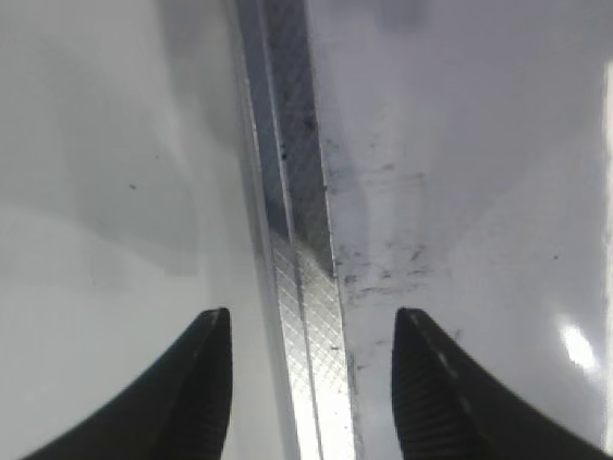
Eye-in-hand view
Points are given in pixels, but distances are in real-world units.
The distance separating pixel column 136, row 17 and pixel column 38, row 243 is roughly 0.058 m.
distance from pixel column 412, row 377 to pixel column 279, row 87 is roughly 0.069 m
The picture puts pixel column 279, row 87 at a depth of 0.123 m.
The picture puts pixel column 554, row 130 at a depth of 0.142 m.
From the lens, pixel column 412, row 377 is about 0.103 m away.
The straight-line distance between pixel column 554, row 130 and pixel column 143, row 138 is 0.106 m.
